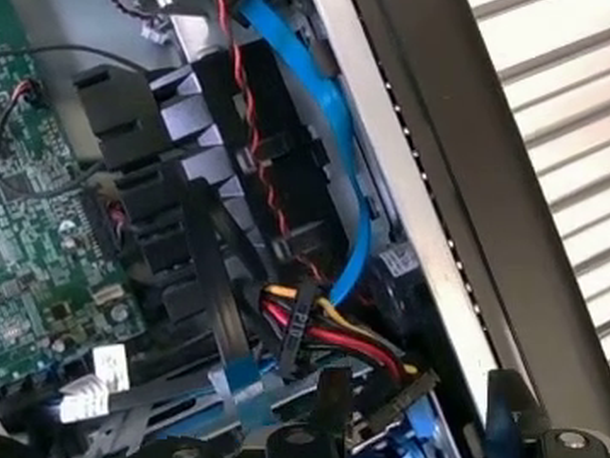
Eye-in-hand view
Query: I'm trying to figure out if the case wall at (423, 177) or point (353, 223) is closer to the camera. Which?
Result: case wall at (423, 177)
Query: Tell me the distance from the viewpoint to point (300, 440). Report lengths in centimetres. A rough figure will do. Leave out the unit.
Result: 11
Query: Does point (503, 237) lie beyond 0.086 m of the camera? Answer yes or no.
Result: Yes
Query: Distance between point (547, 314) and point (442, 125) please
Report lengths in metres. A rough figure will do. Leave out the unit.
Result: 0.07
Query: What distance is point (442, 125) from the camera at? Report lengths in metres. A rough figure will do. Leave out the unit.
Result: 0.19
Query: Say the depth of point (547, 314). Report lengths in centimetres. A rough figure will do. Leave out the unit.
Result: 20
